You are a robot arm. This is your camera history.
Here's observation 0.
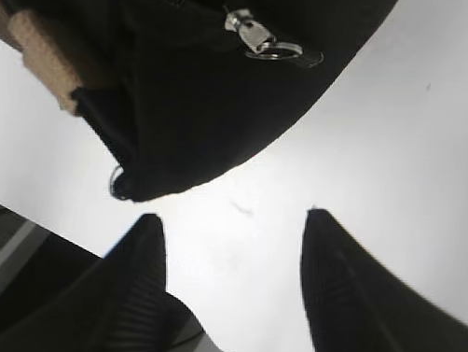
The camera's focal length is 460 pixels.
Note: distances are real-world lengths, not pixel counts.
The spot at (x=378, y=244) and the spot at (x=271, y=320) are 99 mm apart.
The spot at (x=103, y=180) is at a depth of 349 mm.
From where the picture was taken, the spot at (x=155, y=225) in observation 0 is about 107 mm away.
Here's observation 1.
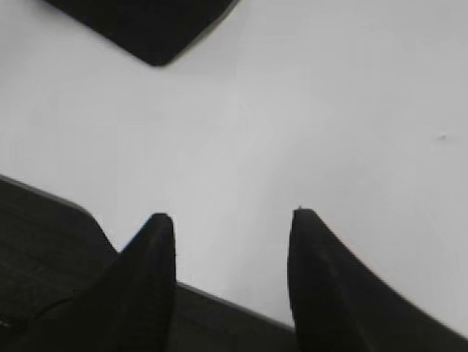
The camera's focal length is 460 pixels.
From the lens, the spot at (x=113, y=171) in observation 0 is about 345 mm away.
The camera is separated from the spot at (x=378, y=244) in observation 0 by 310 mm.
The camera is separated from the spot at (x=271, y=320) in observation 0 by 346 mm.
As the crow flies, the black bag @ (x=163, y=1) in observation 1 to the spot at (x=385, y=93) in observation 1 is 203 mm.
